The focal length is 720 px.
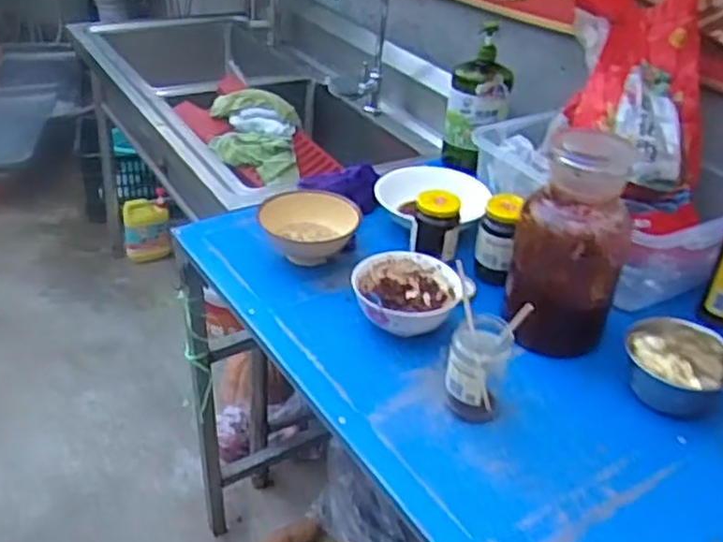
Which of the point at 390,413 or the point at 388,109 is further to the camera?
the point at 388,109

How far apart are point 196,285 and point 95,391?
0.844m

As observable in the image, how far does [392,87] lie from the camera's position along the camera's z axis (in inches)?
65.85

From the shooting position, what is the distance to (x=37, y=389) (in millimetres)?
1866

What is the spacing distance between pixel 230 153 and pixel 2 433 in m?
0.891

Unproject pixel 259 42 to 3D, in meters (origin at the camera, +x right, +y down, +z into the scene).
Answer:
(-0.292, -0.657, 2.082)

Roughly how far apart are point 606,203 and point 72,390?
4.896ft

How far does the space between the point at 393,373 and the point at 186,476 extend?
0.969 meters

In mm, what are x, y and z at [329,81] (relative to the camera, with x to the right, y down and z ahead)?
(-80, -467, 1790)

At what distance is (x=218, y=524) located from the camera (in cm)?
156.1

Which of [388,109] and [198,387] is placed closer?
[198,387]

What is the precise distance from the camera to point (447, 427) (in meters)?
0.844

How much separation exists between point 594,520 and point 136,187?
1.943 meters

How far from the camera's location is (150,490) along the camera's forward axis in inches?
64.82

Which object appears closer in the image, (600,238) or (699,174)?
(600,238)

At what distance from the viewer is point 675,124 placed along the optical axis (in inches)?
41.41

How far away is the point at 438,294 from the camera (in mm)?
1006

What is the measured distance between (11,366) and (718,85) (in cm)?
177.8

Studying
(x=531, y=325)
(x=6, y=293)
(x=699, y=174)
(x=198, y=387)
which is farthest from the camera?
(x=6, y=293)

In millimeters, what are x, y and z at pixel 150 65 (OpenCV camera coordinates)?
(-685, -666, 2348)

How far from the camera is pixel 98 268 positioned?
7.607 feet

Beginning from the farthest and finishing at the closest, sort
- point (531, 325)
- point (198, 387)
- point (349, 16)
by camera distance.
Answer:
point (349, 16) > point (198, 387) > point (531, 325)

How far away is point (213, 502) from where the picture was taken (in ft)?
4.929
